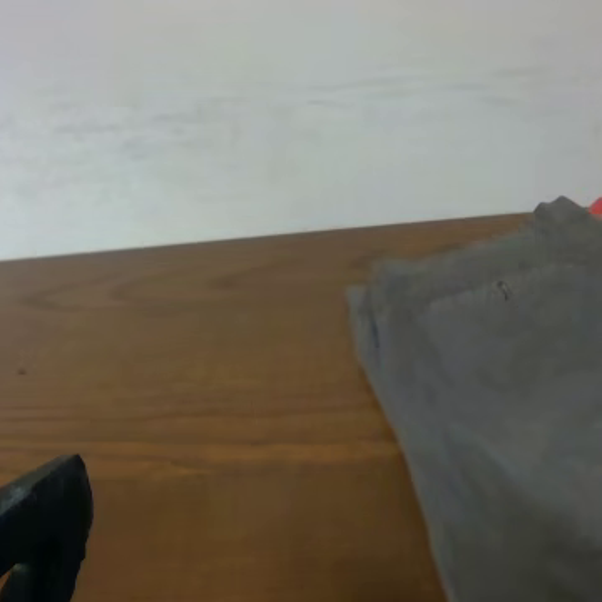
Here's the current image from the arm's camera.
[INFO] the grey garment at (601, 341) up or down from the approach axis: Down.
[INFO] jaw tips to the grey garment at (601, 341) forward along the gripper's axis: 25 centimetres.
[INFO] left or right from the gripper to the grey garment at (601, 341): Right.
